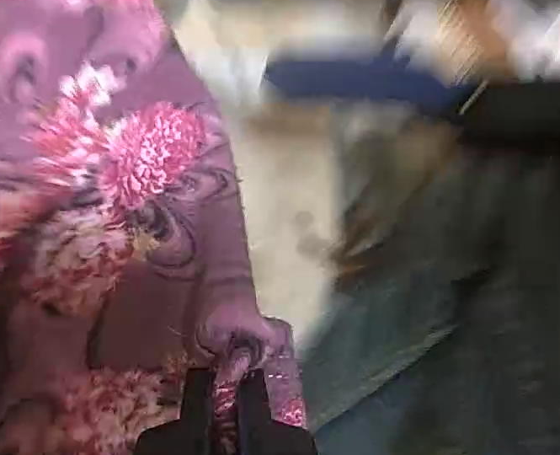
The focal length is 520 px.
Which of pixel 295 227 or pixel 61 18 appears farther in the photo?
pixel 295 227

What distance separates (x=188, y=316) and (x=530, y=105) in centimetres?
11.1

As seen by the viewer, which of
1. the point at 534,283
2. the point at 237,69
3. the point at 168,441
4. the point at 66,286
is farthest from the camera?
the point at 237,69

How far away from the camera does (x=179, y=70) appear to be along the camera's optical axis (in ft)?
0.489

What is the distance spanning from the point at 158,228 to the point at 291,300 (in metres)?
0.059

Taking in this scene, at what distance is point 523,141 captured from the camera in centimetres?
14.8

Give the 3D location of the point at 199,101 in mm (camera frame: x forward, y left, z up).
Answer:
(148, 23, 37)

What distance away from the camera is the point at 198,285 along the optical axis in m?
0.125

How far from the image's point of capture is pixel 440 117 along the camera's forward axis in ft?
0.478

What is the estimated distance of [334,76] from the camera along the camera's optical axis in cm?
14.6

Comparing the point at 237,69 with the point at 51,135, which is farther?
the point at 237,69

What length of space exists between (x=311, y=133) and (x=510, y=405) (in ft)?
0.409

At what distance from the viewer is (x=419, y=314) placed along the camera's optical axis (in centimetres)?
19.9

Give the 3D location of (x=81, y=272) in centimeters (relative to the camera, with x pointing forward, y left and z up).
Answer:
(12.0, 4.8, -1.1)

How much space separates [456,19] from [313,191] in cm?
24.0

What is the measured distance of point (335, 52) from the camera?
0.147m

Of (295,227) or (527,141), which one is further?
(295,227)

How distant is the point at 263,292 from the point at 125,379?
0.213 feet

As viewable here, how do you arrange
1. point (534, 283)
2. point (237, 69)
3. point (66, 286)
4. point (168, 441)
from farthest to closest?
1. point (237, 69)
2. point (534, 283)
3. point (66, 286)
4. point (168, 441)

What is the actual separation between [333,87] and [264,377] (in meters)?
0.083

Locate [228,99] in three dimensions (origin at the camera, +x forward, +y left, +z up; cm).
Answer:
(19.0, 1.9, 4.8)

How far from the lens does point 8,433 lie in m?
0.098

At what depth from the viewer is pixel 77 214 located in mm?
126
